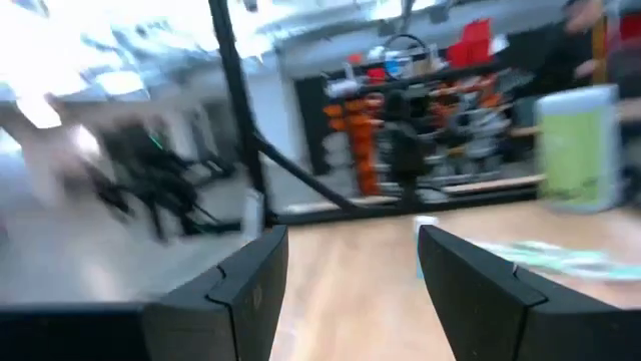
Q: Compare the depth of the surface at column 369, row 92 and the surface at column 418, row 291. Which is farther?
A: The surface at column 369, row 92
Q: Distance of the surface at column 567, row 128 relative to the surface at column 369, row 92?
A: 1.914 metres
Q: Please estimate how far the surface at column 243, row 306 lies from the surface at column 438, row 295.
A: 0.057 metres
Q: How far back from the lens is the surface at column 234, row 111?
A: 0.767 metres
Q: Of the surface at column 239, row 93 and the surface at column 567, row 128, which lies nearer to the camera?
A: The surface at column 567, row 128
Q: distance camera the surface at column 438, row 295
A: 0.093 metres
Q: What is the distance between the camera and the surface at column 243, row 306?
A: 0.064 metres
